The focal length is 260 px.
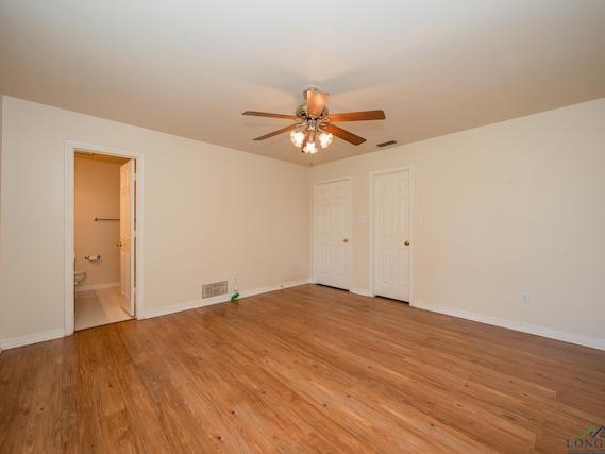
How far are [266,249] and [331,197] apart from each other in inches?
65.7

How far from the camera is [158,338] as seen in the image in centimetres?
280

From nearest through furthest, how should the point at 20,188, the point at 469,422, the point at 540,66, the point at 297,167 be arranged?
the point at 469,422 → the point at 540,66 → the point at 20,188 → the point at 297,167

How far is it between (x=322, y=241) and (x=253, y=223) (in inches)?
61.3

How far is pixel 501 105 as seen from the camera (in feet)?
9.01

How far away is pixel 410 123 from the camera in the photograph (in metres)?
3.22

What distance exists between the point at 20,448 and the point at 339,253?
4.37 m

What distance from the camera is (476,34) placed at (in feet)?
5.67

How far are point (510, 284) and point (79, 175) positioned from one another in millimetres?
7066

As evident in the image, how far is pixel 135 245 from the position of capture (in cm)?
338

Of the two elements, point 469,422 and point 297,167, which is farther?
point 297,167

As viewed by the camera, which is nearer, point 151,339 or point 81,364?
point 81,364

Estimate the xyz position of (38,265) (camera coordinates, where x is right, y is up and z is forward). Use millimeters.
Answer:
(-2814, -407, 2684)

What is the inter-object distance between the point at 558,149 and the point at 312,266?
13.5 ft

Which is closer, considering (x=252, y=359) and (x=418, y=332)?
(x=252, y=359)

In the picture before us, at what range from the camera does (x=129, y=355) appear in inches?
95.6

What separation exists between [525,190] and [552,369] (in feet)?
6.25

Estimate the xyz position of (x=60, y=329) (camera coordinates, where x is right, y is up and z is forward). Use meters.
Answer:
(-2.69, -1.13, 2.80)

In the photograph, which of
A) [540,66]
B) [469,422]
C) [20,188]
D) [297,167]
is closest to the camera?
[469,422]

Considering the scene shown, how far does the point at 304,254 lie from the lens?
545 cm

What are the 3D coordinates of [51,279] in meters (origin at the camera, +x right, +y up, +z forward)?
(-2.74, -0.57, 2.75)

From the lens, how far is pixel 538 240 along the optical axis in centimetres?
299

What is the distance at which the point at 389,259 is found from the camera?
435cm
